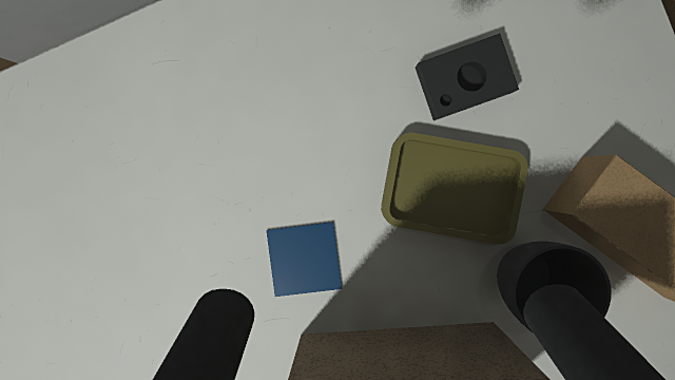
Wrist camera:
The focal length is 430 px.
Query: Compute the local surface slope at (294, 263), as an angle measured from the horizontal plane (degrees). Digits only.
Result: 0
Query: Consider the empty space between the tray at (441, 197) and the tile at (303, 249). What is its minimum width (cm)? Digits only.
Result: 4
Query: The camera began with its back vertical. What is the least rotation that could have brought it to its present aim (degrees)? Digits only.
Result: 87
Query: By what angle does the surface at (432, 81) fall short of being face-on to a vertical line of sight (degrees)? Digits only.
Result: 0
